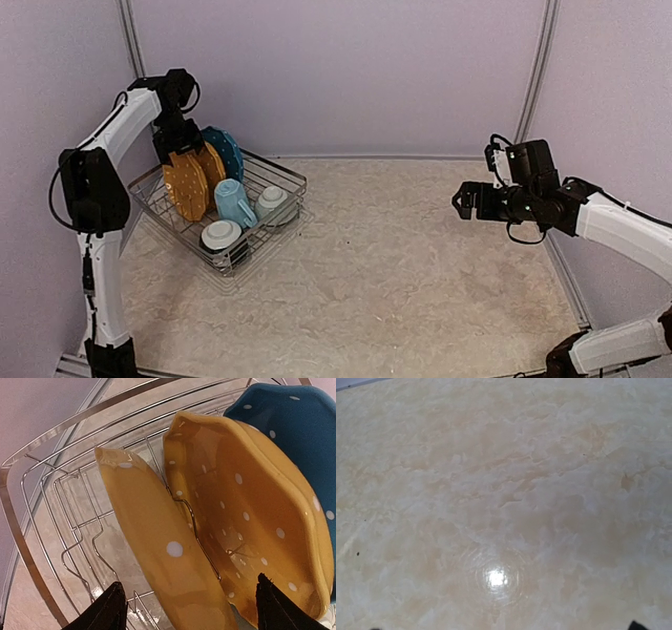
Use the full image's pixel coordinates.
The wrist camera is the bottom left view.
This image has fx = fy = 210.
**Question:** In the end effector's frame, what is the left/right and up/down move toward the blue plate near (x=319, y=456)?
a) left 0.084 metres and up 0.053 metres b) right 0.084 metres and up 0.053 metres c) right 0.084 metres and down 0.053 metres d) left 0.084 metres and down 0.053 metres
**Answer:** b)

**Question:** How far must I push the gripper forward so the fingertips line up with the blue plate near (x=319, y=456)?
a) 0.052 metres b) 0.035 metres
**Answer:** a)

